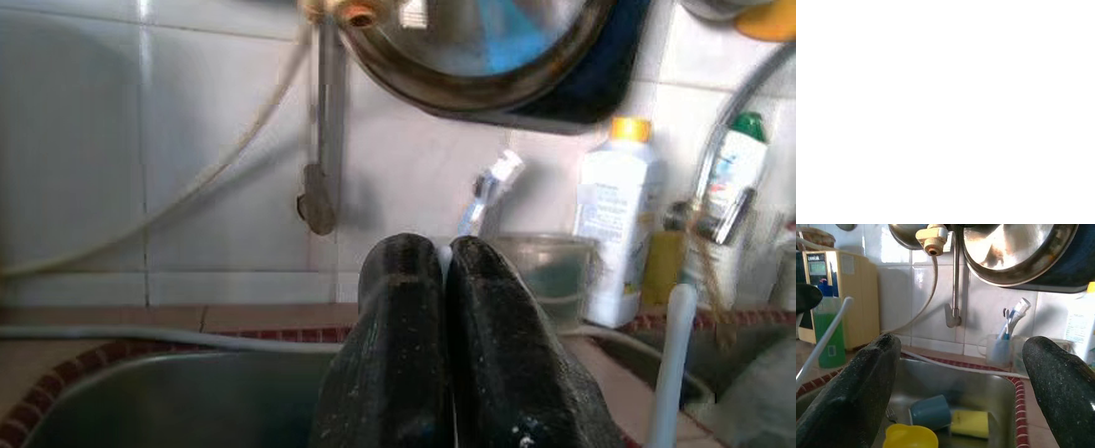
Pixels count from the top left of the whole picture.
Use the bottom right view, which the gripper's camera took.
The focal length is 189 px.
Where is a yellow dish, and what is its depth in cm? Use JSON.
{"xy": [910, 436], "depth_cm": 40.2}
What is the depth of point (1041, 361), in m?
0.084
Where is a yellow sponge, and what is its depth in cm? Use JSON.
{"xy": [969, 422], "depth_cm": 47.2}
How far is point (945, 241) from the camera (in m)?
0.355
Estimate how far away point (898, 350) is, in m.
0.096
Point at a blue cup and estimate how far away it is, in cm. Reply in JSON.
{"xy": [930, 412], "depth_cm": 45.4}
